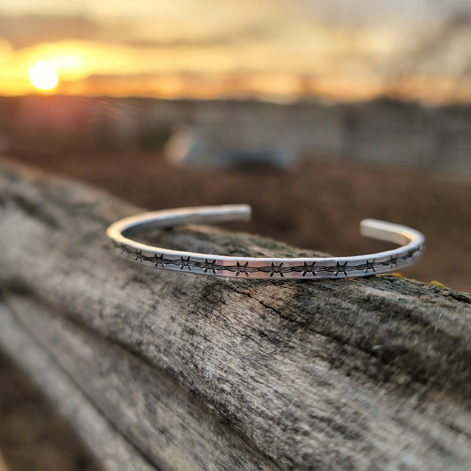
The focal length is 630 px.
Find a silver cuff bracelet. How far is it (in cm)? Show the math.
Location: (255, 263)
Opposite edges: (106, 232), (419, 256)
Size in pixels = √((419 − 106)² + (256 − 232)²) = 314 px
Real size ≈ 6.1 cm
Distance from the camera = focal length × real size / size in pixels = 630 × 6.1 / 314 = 12.2 cm
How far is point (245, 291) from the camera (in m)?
0.113
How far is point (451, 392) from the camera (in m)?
0.088
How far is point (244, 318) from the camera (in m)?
0.107
